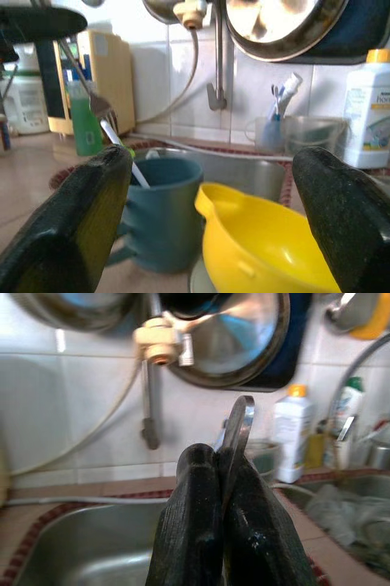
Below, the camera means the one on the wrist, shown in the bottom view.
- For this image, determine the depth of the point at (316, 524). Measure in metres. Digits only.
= 0.449
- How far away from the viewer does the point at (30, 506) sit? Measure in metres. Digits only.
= 0.457
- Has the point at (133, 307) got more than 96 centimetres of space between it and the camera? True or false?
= false
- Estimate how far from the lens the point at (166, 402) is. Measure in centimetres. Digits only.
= 54.0
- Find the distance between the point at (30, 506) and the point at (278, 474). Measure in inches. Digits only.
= 20.8
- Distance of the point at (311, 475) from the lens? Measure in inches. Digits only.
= 25.0
